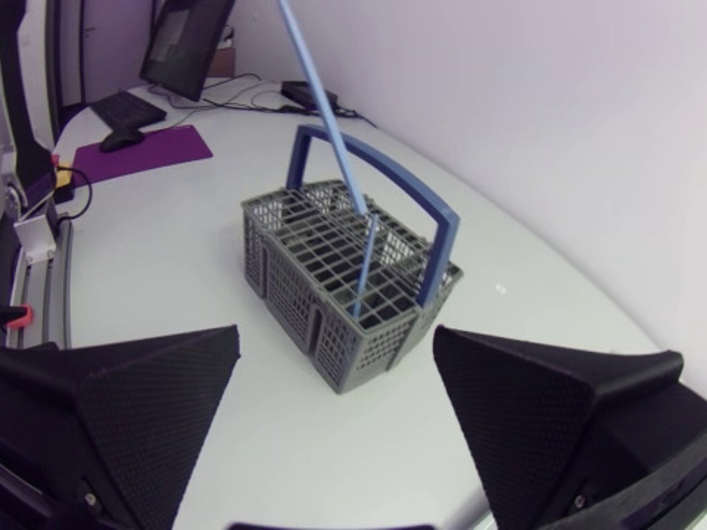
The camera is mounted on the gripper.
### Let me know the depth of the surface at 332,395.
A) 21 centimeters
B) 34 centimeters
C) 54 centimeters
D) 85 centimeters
B

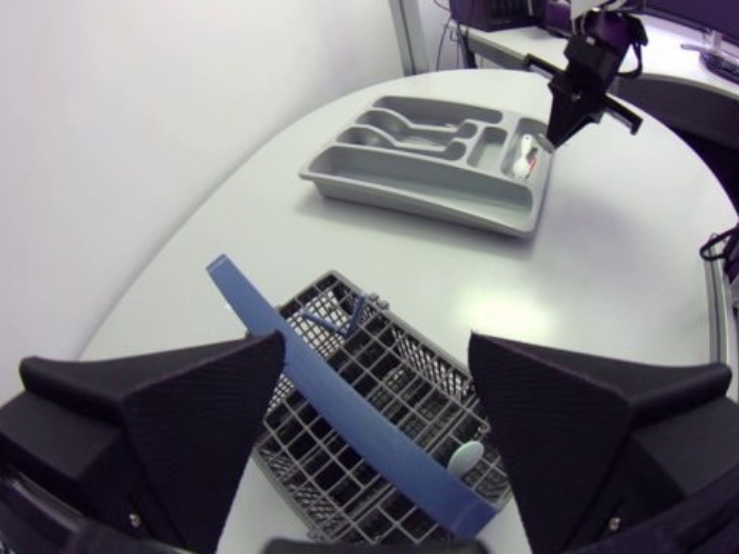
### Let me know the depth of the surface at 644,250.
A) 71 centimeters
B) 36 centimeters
B

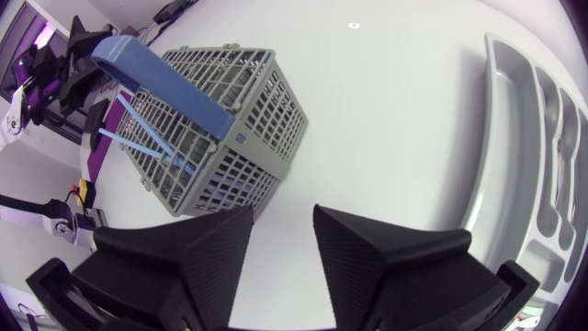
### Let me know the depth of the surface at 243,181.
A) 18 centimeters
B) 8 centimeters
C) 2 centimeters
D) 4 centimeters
A

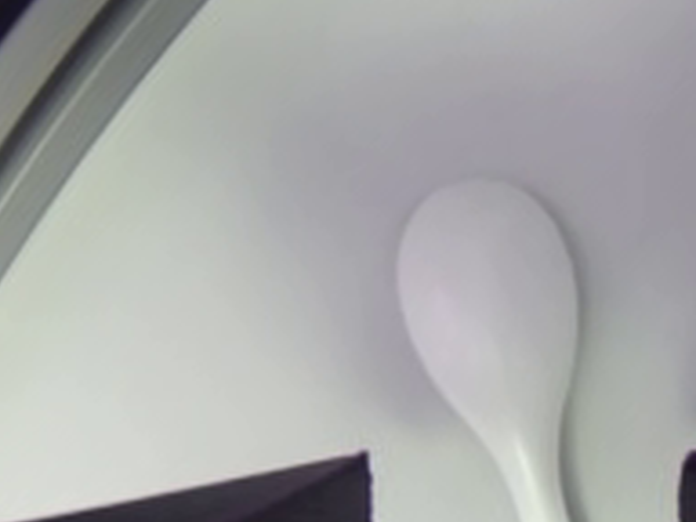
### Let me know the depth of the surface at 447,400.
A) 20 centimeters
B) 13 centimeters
B

